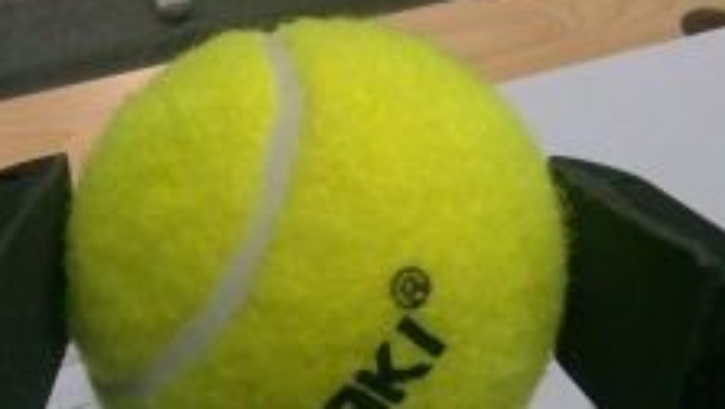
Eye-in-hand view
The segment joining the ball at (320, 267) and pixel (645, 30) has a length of 0.455 m.
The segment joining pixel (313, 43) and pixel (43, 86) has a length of 1.357 m.
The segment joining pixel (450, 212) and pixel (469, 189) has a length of 0.004 m.
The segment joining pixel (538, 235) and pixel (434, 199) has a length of 0.018 m.
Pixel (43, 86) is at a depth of 1.289 m.
